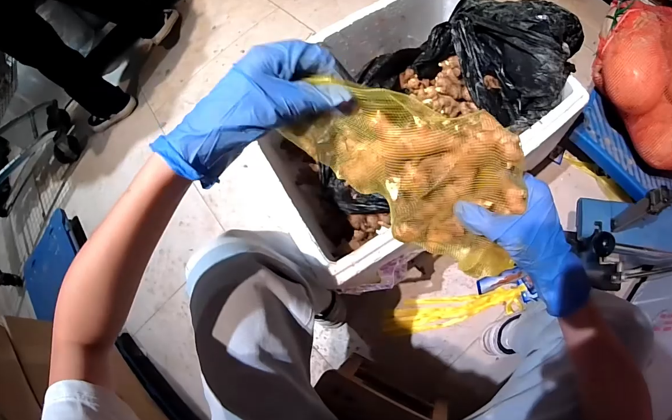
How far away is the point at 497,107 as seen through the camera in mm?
683

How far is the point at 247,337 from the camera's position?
36.6cm

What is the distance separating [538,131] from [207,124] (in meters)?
0.525

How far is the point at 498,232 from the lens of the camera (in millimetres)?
236

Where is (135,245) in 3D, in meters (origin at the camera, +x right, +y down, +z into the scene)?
(-0.151, 0.029, 0.237)

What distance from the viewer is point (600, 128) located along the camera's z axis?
0.628 m

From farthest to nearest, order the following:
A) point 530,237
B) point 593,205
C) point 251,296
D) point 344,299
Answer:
point 344,299 > point 593,205 > point 251,296 > point 530,237

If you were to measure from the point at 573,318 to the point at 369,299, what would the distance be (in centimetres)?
58.0

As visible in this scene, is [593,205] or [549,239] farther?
[593,205]

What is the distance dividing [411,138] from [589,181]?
0.778 metres

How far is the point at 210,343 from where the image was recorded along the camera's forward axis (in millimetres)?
371

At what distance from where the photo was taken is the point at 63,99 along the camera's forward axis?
1.296 meters

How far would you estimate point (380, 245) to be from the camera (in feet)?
1.751

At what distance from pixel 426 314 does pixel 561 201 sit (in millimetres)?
467

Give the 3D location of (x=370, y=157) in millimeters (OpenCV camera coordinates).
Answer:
(25, -38, 256)

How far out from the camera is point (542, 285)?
0.247 meters

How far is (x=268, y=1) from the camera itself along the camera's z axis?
1.172 m

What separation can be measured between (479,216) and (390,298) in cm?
58.4

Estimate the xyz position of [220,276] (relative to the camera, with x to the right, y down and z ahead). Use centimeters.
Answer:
(-12.8, 7.5, 37.5)

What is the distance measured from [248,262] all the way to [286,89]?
0.740 ft

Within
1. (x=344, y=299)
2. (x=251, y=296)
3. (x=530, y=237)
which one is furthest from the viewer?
(x=344, y=299)

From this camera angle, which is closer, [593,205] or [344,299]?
[593,205]

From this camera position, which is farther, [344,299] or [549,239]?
[344,299]
